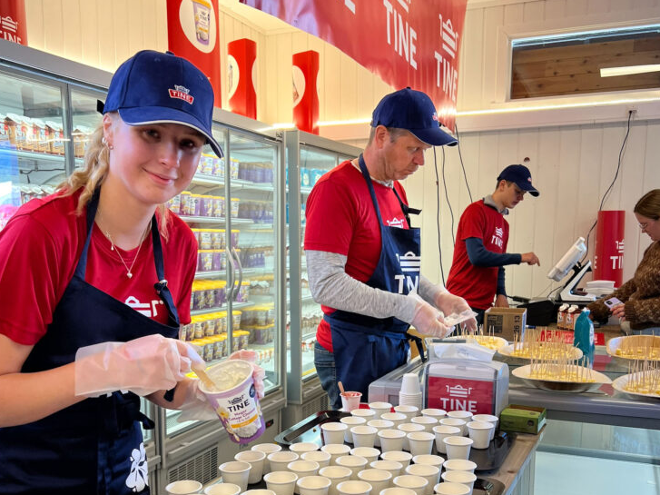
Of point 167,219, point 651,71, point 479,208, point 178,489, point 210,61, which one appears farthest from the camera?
point 651,71

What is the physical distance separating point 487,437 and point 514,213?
13.7 feet

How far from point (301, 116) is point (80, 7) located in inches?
78.2

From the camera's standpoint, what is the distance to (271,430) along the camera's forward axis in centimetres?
431

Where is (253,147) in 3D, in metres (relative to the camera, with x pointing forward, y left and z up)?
(4.19, 0.61, 0.80)

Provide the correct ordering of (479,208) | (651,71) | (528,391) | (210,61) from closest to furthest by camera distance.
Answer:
1. (528,391)
2. (210,61)
3. (479,208)
4. (651,71)

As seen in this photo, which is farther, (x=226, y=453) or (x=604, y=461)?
(x=226, y=453)

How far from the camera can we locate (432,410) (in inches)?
61.2

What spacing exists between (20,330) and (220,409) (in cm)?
42

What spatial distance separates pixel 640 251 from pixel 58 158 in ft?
15.7

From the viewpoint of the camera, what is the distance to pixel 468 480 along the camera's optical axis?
113 cm

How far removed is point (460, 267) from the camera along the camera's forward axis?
13.5ft

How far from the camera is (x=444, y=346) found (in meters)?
1.79

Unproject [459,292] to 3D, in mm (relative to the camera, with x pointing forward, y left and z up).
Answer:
(4108, -1011, -353)

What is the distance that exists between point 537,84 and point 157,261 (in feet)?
16.0

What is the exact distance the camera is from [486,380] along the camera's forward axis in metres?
1.62

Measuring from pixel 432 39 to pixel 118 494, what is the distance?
270 centimetres

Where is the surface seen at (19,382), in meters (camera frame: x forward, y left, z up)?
(1.00, 0.59, -0.26)

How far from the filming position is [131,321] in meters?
1.22

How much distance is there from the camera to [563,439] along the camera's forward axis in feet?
6.92

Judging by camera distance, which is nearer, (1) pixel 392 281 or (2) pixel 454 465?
(2) pixel 454 465

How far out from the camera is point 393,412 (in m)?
1.59

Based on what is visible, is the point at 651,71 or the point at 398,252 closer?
the point at 398,252
